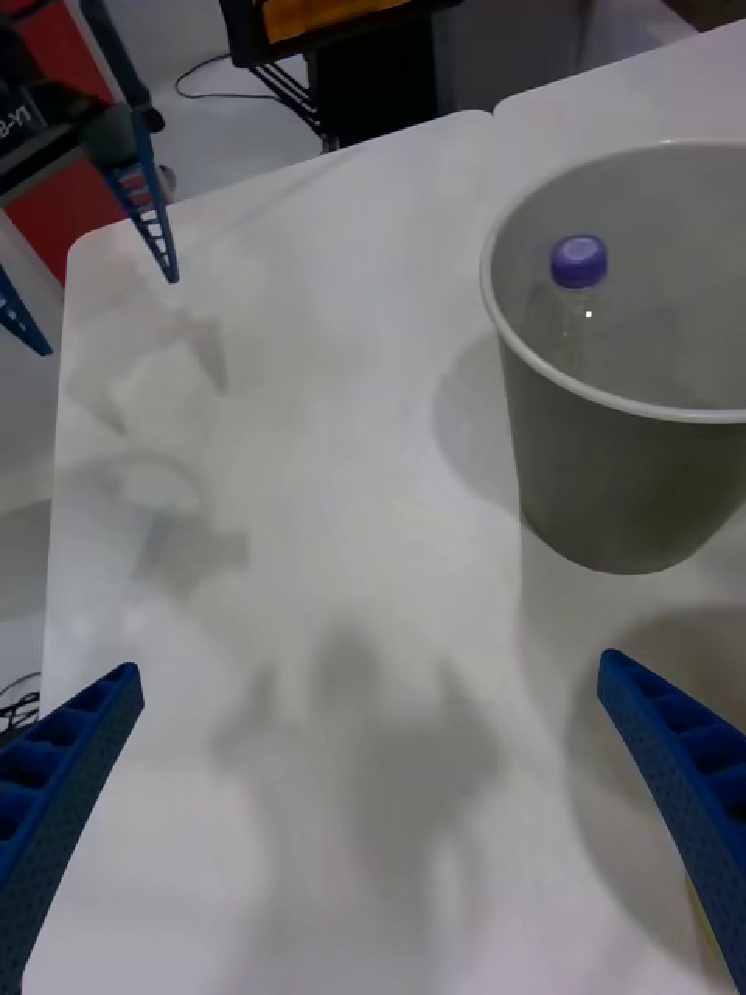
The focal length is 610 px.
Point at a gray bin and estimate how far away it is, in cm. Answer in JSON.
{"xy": [623, 499], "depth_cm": 34.6}
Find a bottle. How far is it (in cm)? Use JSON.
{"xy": [577, 263], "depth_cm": 35.7}
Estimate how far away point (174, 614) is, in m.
0.515
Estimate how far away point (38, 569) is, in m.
1.210
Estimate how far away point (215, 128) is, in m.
2.509
